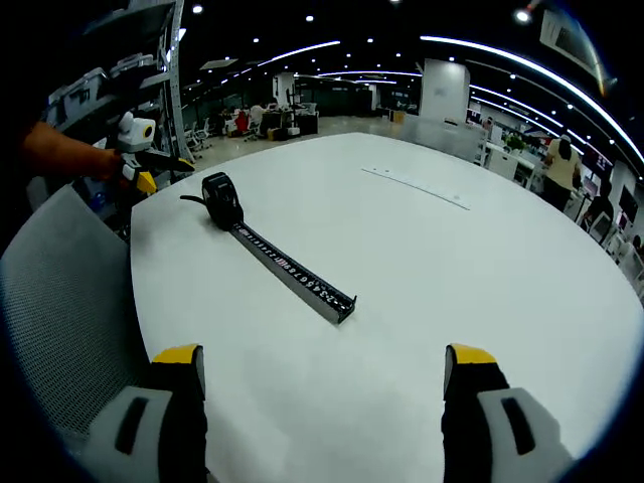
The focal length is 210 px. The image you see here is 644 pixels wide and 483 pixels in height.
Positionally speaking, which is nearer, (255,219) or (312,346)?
(312,346)

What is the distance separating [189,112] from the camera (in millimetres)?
4298

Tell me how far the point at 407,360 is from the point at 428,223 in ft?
0.841

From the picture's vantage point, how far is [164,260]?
0.272m

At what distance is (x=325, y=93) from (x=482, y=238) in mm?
6686

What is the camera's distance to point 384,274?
0.256 m

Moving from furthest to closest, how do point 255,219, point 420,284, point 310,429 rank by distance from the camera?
point 255,219 > point 420,284 > point 310,429

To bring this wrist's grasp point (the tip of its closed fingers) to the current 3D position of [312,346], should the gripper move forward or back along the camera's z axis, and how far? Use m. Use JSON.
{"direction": "forward", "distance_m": 0.058}

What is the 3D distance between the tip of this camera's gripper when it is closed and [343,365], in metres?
0.062

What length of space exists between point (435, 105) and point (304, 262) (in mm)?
6251

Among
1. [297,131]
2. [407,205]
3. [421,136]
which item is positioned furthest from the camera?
[297,131]

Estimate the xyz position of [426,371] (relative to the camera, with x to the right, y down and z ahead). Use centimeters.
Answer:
(9.3, 11.4, 15.7)

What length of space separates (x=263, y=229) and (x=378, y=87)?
7280mm

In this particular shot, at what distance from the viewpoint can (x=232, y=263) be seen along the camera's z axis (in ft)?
0.886

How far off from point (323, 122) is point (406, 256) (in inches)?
234.38

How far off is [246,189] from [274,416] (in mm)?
450

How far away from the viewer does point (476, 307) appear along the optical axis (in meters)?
0.207

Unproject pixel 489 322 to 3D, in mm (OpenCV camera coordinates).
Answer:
(196, 88, 188)

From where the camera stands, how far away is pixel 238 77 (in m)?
4.430

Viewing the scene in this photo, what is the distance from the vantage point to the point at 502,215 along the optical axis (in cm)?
39.3

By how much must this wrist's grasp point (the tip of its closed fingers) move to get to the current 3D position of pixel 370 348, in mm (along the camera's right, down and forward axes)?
(38, 32, 56)

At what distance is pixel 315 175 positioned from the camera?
0.515 metres

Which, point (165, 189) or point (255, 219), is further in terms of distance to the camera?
point (165, 189)

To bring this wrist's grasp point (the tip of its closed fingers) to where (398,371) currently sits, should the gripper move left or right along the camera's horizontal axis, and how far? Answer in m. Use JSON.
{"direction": "right", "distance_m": 0.062}

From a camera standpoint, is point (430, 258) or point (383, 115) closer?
point (430, 258)

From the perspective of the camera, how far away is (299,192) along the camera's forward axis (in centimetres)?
43.3

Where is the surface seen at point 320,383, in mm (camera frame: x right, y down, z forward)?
(-4, 115, 155)
